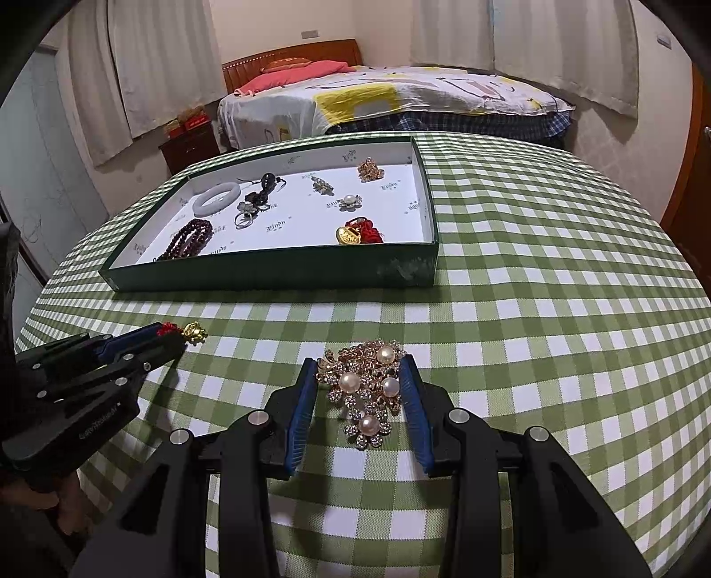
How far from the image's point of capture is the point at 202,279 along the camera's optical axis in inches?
7.27

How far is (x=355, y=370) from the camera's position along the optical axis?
13.3cm

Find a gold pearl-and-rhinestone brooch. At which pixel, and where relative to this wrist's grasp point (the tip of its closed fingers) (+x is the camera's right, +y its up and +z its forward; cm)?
(366, 387), offset (0.3, -0.6, -0.2)

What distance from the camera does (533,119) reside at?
801 mm

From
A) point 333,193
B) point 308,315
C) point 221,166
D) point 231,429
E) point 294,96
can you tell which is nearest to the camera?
point 231,429

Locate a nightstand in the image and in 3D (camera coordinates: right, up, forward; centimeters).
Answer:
(189, 144), at (-133.6, 120.7, 158.4)

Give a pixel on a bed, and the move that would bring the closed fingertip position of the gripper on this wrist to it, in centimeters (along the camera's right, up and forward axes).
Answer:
[391, 98], offset (7.9, 53.1, 41.0)

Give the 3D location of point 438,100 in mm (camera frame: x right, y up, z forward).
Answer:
(226, 559, 600)

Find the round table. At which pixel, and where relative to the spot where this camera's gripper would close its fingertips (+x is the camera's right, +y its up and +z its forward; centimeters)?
[555, 289], offset (13.7, 4.3, 2.6)

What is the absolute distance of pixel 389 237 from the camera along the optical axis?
206mm

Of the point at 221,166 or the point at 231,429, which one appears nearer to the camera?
the point at 231,429

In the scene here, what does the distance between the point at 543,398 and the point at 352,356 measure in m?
0.105

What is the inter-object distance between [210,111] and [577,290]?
266.4 centimetres

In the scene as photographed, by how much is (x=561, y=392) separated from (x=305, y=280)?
169 millimetres

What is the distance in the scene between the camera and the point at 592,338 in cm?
12.5

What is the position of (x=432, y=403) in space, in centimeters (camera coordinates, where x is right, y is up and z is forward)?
(2.5, -3.6, 8.6)

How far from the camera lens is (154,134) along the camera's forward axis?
61.10 inches

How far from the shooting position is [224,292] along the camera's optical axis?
0.631 feet

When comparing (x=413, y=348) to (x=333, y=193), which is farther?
(x=333, y=193)

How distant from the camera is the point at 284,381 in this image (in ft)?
0.459

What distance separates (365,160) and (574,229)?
0.815ft
